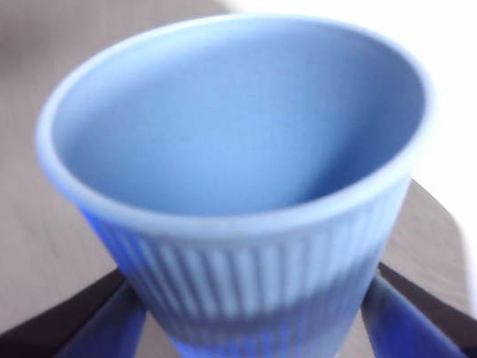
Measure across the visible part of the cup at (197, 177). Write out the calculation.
Real span ≈ 7.4 cm
Edges: (40, 117), (382, 248)
Apparent span = √((382 − 40)² + (248 − 117)²) = 366 px
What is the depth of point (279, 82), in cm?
11.8
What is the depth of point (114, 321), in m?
0.10
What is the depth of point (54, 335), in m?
0.08
